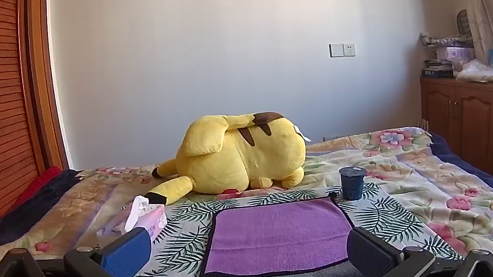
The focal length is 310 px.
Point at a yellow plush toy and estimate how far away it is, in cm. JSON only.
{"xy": [244, 158], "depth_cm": 85.2}
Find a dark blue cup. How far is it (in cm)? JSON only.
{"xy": [352, 183], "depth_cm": 67.1}
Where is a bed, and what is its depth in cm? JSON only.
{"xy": [433, 187], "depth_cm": 71.9}
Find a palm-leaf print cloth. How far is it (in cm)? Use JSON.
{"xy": [380, 220], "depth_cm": 57.5}
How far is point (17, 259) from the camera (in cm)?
7.4
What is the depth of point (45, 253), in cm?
53.1
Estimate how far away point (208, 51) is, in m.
1.724
